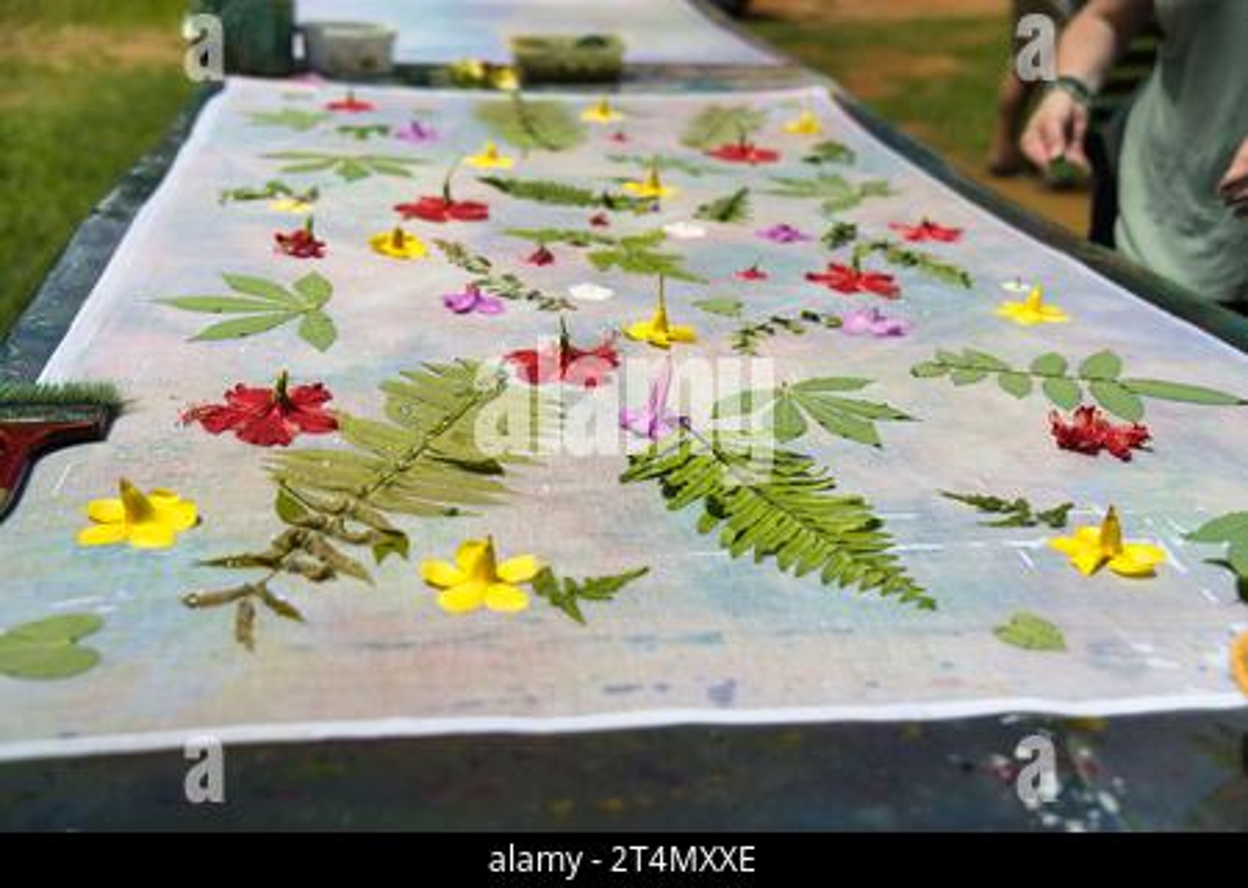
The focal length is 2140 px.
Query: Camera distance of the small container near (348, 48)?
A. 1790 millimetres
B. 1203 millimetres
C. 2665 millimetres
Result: C
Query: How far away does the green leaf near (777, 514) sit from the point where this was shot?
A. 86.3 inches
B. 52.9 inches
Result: B
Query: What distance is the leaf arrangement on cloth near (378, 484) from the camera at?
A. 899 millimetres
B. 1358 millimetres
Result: B
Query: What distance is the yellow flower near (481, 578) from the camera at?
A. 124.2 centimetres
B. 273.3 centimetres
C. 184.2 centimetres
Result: A
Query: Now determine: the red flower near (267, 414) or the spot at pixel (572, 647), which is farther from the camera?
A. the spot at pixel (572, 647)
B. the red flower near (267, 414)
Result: B
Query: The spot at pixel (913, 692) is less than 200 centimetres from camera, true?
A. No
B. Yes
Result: B
